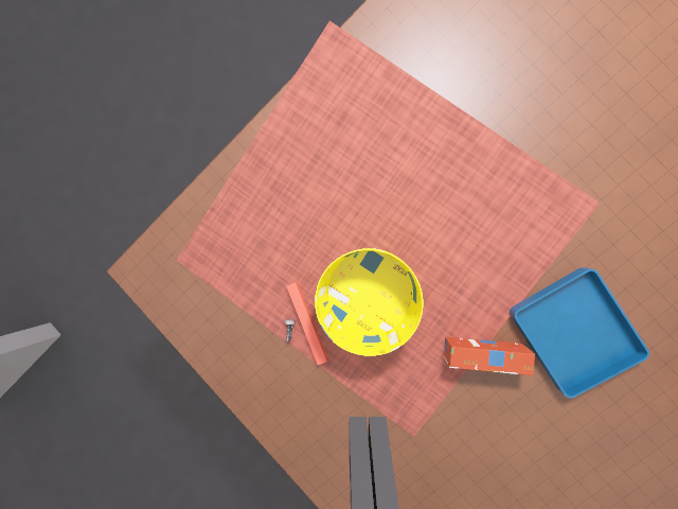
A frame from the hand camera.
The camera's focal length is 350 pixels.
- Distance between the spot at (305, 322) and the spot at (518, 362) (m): 0.274
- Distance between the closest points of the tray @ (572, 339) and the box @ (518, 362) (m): 0.007
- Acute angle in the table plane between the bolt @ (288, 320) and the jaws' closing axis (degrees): 85
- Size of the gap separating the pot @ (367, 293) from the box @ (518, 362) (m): 0.056
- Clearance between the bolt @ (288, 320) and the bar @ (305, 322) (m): 0.007
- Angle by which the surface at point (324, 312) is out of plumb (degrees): 4
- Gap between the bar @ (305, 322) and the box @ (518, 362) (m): 0.160
